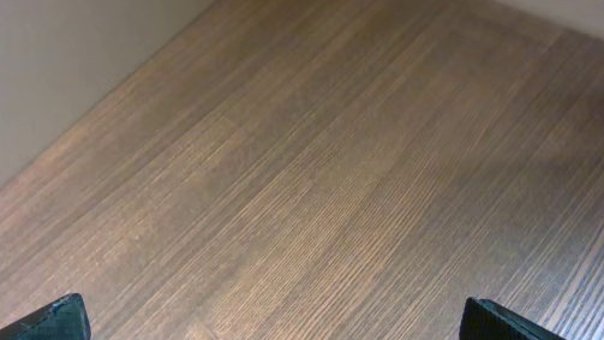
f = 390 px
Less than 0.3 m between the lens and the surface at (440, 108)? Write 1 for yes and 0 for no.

0

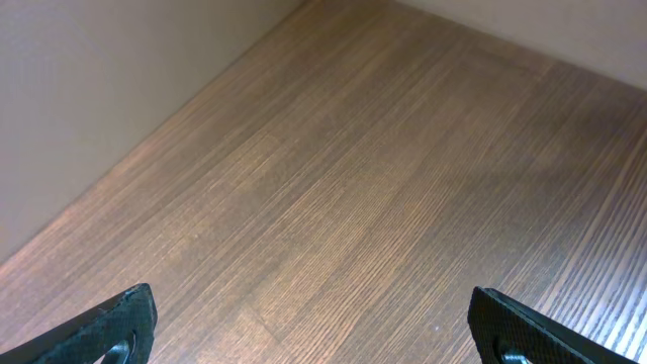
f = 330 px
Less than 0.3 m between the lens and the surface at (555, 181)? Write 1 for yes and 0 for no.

0

